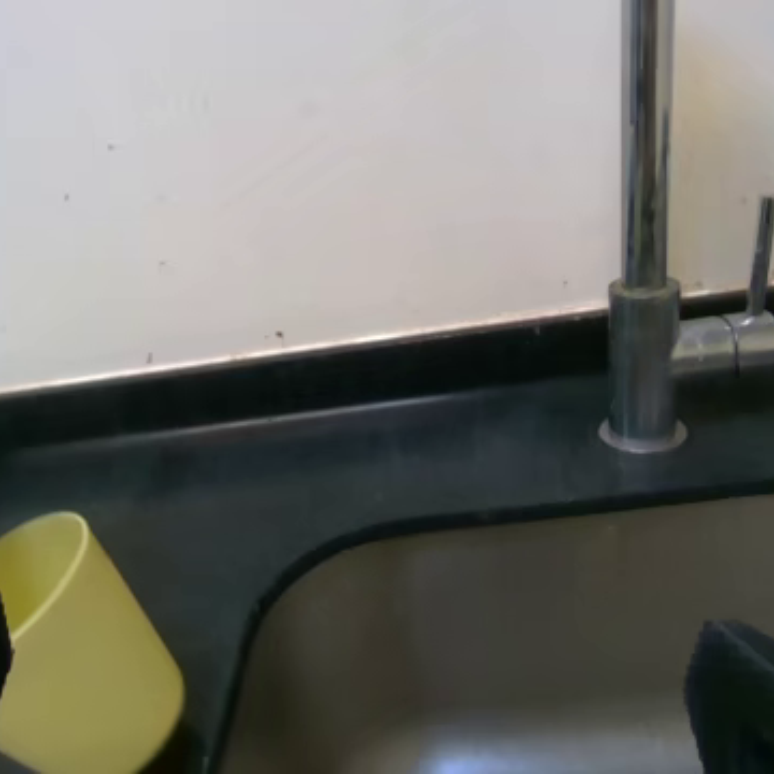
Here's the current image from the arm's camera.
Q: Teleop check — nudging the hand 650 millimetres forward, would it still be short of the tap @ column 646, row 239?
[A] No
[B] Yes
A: A
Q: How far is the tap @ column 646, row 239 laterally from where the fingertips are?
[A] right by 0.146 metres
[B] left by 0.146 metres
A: A
